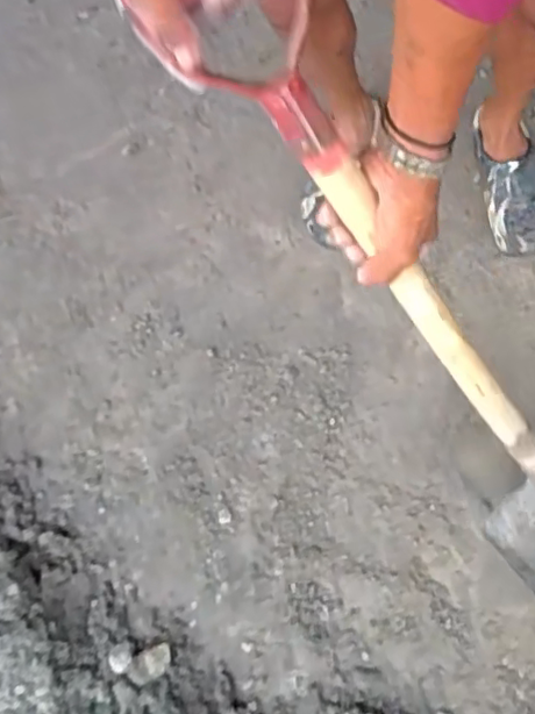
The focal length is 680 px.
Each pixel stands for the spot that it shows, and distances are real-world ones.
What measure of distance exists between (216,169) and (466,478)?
63.5 cm

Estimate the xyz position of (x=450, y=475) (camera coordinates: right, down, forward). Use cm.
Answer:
(27.4, 16.9, 102.1)

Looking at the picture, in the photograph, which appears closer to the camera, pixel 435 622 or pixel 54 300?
pixel 435 622

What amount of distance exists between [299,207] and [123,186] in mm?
309

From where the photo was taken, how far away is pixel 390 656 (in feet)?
3.308

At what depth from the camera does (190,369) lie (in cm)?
111.1

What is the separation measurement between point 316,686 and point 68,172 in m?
0.882

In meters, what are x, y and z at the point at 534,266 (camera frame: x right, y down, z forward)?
(0.421, -0.141, 1.012)

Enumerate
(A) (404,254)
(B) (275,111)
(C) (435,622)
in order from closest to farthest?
(B) (275,111) < (A) (404,254) < (C) (435,622)

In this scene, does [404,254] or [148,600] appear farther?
[148,600]

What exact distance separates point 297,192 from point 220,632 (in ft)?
2.132

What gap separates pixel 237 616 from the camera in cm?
105.0

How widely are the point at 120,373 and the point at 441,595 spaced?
1.906 ft

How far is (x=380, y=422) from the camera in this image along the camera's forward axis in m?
1.037

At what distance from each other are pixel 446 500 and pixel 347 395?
210 mm

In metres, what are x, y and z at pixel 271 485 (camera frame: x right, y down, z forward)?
(0.013, 0.181, 1.074)

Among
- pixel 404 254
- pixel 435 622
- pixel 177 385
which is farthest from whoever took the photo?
pixel 177 385

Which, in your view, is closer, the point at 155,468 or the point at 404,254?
the point at 404,254

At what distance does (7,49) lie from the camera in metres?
1.246

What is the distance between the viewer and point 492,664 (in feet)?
3.245

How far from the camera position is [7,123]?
4.037ft

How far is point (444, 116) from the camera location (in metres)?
0.432

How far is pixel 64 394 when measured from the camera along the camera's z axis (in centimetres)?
114.5
